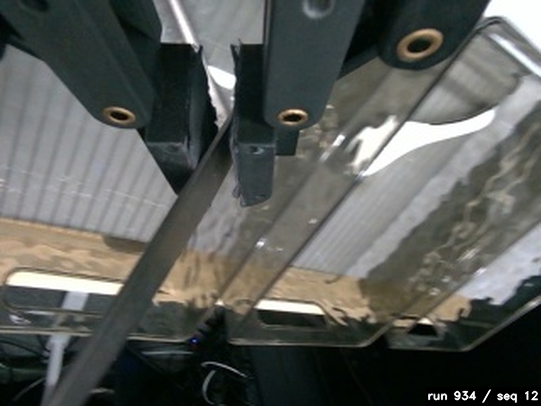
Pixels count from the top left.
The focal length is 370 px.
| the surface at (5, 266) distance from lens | 0.229 m |
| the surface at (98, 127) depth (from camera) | 0.219 m |
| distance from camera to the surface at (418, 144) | 0.282 m |
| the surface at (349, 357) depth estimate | 1.439 m |
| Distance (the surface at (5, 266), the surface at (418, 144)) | 0.298 m |
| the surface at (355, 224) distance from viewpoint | 0.349 m |
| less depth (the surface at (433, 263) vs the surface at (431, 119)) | The surface at (431, 119) |
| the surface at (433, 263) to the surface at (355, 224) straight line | 0.084 m |
